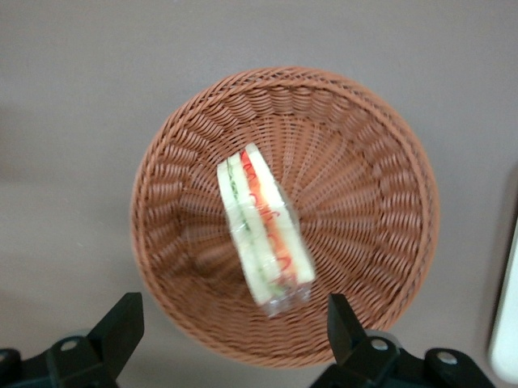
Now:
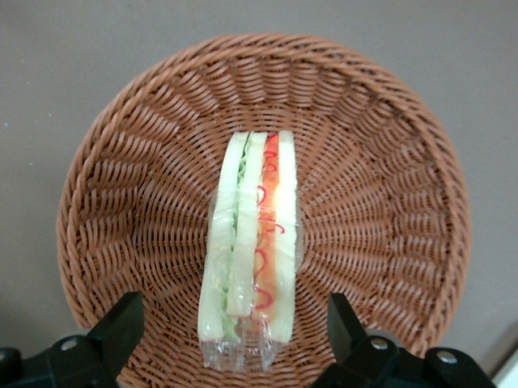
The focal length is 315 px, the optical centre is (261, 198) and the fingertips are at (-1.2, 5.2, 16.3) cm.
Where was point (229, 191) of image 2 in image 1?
[233, 208]
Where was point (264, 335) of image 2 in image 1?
[294, 283]
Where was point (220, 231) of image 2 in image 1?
[240, 236]
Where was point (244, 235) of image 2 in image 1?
[256, 231]
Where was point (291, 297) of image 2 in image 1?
[301, 252]
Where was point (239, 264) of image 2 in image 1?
[260, 250]
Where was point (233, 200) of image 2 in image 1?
[238, 212]
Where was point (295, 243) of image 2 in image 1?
[290, 217]
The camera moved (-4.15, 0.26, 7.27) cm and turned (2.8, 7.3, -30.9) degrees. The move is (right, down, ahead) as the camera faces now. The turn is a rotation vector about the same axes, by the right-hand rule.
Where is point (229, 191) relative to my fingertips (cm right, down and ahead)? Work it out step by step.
In image 1: (233, 208)
Lens distortion: small
Without the rotation = (233, 208) rotated by (-2.8, -7.3, 30.9) degrees = (188, 196)
Disparity in x = 188 - 229 = -41 px
Pixels from centre = 188 - 261 = -73 px
Depth = (focal length * move right - pixels from centre * move ahead) / disparity = (315 * (-4.15) - (-73) * 7.27) / (-41) = (-1307.25 - (-530.71)) / (-41) = -776.54 / (-41) = 18.9 cm
Right of the camera = (x - centre x) * depth / focal length = (229 - 261) * 18.9 / 315 = -1.9 cm
Down from the camera = (y - centre y) * depth / focal length = (191 - 198) * 18.9 / 315 = -0.4 cm
Offset = (right, down, depth) - fingertips = (-1.9, -0.4, 18.9) - (-1.2, 5.2, 16.3) = (-0.7, -5.6, 2.6) cm
Between the fingers? no
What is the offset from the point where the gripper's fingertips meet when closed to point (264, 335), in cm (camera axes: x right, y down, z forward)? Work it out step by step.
In image 1: (294, 283)
Lens distortion: small
Without the rotation = (294, 283) rotated by (-2.8, -7.3, 30.9) degrees = (203, 294)
Disparity in x = 203 - 264 = -61 px
Pixels from centre = 203 - 261 = -58 px
Depth = (focal length * move right - pixels from centre * move ahead) / disparity = (315 * (-4.15) - (-58) * 7.27) / (-61) = (-1307.25 - (-421.66)) / (-61) = -885.59 / (-61) = 14.5 cm
Right of the camera = (x - centre x) * depth / focal length = (264 - 261) * 14.5 / 315 = 0.1 cm
Down from the camera = (y - centre y) * depth / focal length = (335 - 198) * 14.5 / 315 = 6.3 cm
Offset = (right, down, depth) - fingertips = (0.1, 6.3, 14.5) - (-1.2, 5.2, 16.3) = (1.3, 1.1, -1.8) cm
Between the fingers? yes
